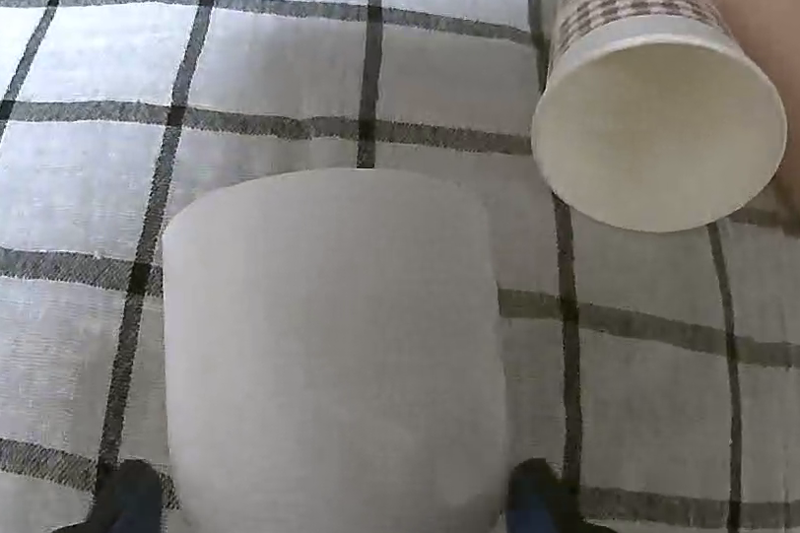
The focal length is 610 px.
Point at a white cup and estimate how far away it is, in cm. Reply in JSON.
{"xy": [338, 433], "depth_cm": 9.0}
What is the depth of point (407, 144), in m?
0.175
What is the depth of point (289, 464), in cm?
9.1
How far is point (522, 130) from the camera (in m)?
0.181
